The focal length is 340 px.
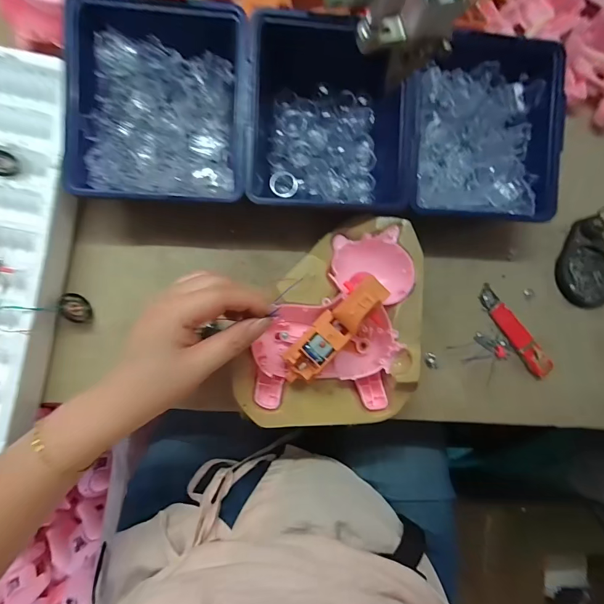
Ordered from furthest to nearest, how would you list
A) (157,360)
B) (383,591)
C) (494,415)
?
(494,415)
(383,591)
(157,360)

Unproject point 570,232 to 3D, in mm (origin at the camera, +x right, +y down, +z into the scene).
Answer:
(293, -76, 375)

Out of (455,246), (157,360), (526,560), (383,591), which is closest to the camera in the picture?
(157,360)

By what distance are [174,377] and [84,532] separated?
2.081 ft

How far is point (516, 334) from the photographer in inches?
14.10

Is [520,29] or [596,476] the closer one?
[520,29]

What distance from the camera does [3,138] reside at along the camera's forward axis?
0.916 ft

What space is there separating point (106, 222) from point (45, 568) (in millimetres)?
702

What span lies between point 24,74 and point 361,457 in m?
0.485

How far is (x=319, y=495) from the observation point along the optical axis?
1.094ft

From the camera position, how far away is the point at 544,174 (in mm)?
323

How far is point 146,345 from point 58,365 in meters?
0.166

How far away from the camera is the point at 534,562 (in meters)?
0.558

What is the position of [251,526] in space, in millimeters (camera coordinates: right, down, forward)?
(-44, 197, 301)

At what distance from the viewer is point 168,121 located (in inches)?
12.76

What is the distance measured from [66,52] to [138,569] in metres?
0.436

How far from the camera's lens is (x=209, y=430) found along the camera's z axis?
41.1 centimetres

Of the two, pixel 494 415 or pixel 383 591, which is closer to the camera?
pixel 383 591

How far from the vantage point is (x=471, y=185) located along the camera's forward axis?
35.4 centimetres

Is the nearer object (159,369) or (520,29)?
(159,369)

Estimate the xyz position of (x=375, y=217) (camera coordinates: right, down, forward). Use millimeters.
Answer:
(66, -76, 310)

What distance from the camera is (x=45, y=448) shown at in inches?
8.46

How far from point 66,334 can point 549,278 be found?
492 mm
